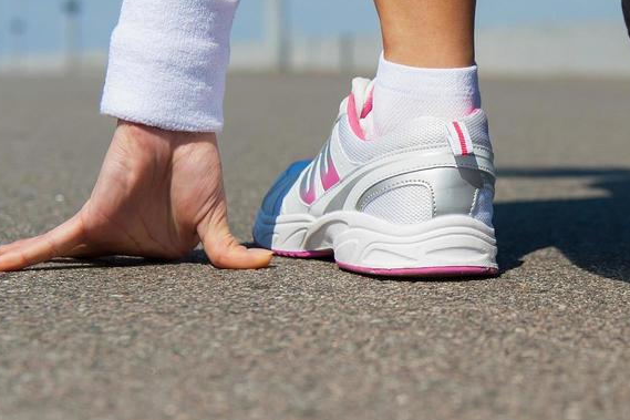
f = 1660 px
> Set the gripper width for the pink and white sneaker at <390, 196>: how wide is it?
10.1 centimeters
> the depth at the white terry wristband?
85.9 centimeters
